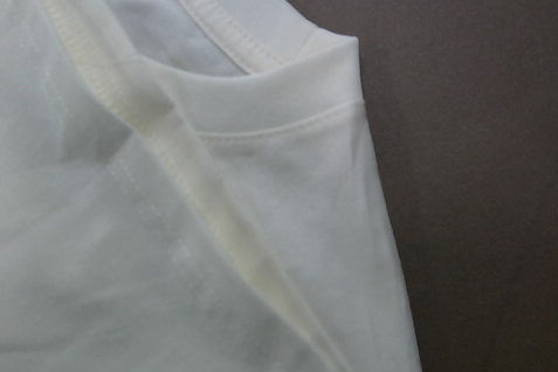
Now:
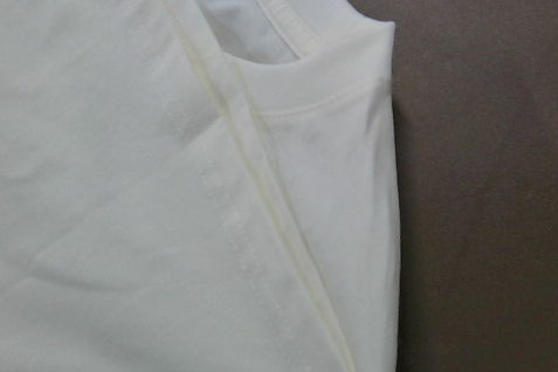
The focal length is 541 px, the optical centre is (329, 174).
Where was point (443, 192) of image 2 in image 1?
[460, 280]
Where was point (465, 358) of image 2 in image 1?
out of view
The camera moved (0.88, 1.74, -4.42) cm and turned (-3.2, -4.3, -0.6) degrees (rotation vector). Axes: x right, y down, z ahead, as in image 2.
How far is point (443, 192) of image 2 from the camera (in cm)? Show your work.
In image 1: (460, 280)
Lens distortion: small
Corrected for the turn = (460, 280) rotated by (3.2, 4.3, 0.6) degrees = (501, 252)
Shift in y = 252 - 192 = 60 px
Pixels from centre = 252 - 174 = 78 px
Depth = (focal length * move down - pixels from centre * move ahead) / shift = (541 * 1.74 - 78 * (-4.42)) / 60 = (941.34 - (-344.76)) / 60 = 1286.1 / 60 = 21.4 cm
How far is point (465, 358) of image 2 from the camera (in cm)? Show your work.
In image 1: out of view, so can't triangulate
Depth: about 20.4 cm
